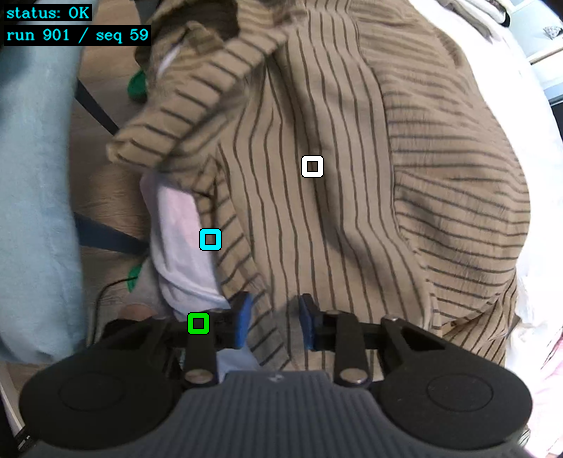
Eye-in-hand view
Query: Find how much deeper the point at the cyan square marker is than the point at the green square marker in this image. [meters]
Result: 0.081
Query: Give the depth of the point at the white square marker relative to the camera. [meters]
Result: 0.164
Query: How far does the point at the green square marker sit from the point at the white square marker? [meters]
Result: 0.120
